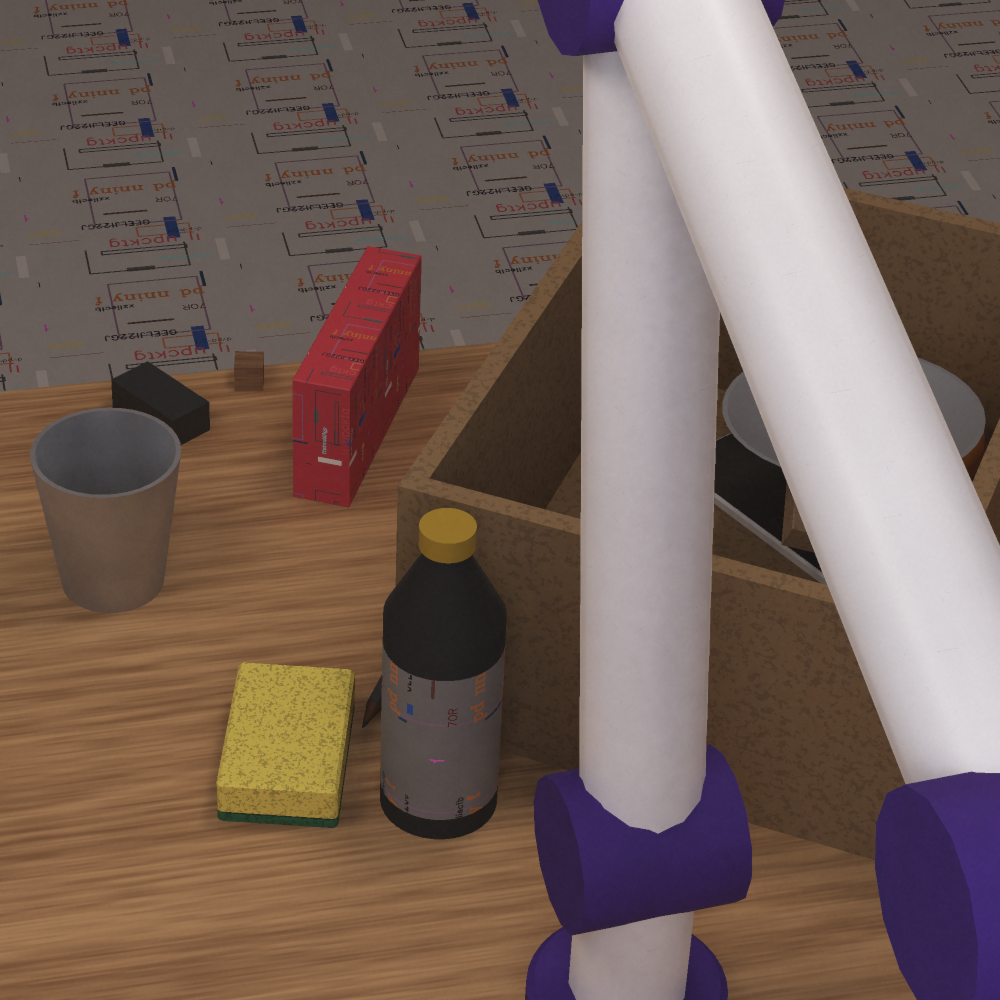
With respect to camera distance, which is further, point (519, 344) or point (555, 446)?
point (555, 446)

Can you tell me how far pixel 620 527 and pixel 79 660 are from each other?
0.513 meters

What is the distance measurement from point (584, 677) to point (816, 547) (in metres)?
0.343

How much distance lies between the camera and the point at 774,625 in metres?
1.516

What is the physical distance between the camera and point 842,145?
353.2cm

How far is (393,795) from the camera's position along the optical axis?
5.185ft

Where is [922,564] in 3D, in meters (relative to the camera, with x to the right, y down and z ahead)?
(0.143, 0.022, 0.972)

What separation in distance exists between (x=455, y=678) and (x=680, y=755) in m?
0.202

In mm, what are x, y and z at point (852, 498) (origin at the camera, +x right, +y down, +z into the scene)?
(122, -1, 995)

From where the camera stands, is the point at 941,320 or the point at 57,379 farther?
the point at 57,379

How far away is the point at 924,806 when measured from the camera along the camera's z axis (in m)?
0.912

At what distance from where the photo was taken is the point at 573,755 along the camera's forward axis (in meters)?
1.625

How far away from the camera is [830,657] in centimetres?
151.4

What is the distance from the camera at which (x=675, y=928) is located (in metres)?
1.404

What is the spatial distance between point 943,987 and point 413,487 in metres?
0.683

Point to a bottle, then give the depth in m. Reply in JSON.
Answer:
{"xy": [442, 686], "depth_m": 1.516}

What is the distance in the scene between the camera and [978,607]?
96.2 centimetres

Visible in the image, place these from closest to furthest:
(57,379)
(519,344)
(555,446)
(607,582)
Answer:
(607,582) → (519,344) → (555,446) → (57,379)
